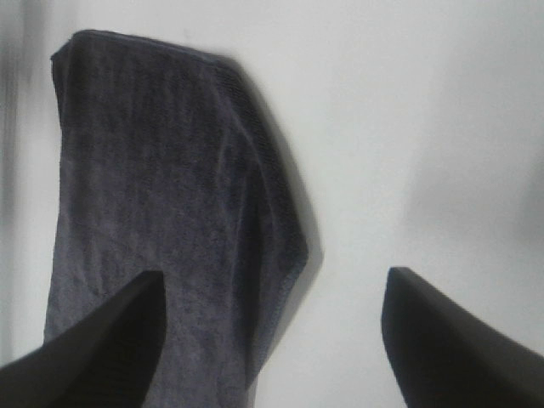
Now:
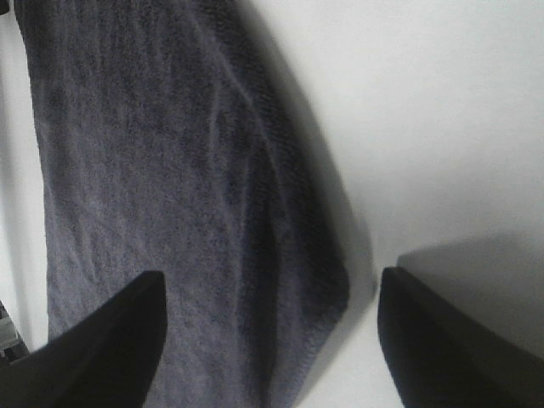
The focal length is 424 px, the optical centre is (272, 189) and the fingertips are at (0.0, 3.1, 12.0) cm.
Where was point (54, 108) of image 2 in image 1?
[81, 149]
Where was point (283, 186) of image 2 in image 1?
[270, 190]
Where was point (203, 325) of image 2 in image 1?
[201, 307]
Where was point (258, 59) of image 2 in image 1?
[257, 115]
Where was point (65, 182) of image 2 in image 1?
[81, 209]
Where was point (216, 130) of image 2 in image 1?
[223, 160]
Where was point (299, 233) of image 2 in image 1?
[278, 218]
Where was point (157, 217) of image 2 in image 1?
[168, 228]
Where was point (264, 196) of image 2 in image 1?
[255, 201]
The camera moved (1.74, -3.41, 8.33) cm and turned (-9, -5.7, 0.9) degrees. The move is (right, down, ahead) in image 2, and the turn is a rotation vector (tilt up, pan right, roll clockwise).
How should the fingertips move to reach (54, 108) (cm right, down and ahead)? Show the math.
In image 1: (81, 149)
Lens distortion: small
Without the rotation = (81, 149) rotated by (9, 5.7, -0.9) degrees = (124, 86)
Disparity in x = 124 - 54 = 70 px
Pixels from centre = 124 - 272 = -148 px
Depth = (focal length × move right - pixels from centre × move ahead) / disparity = (424 × 1.74 - (-148) × 8.33) / 70 = (737.76 - (-1232.84)) / 70 = 1970.6 / 70 = 28.2 cm
Right of the camera ≈ -14.3 cm
Down from the camera ≈ -5.3 cm
From the fingertips = (right, down, depth) - fingertips = (-14.3, -5.3, 28.2) - (0.0, 3.1, 12.0) = (-14.3, -8.4, 16.2) cm
Would the fingertips close on that exact spot? no
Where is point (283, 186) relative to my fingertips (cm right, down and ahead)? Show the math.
In image 1: (270, 190)
Lens distortion: small
Without the rotation = (270, 190) rotated by (9, 5.7, -0.9) degrees = (312, 122)
Disparity in y = 122 - 186 = -64 px
Pixels from centre = 122 - 189 = -67 px
Depth = (focal length × move down - pixels from centre × move ahead) / disparity = (424 × (-3.41) - (-67) × 8.33) / (-64) = (-1445.84 - (-558.11)) / (-64) = -887.73 / (-64) = 13.9 cm
Right of the camera = (x - centre x) × depth / focal length = (283 - 272) × 13.9 / 424 = 0.4 cm
Down from the camera = (y - centre y) × depth / focal length = (186 - 189) × 13.9 / 424 = -0.1 cm
From the fingertips = (right, down, depth) - fingertips = (0.4, -0.1, 13.9) - (0.0, 3.1, 12.0) = (0.4, -3.2, 1.9) cm
Would the fingertips close on that exact spot? no
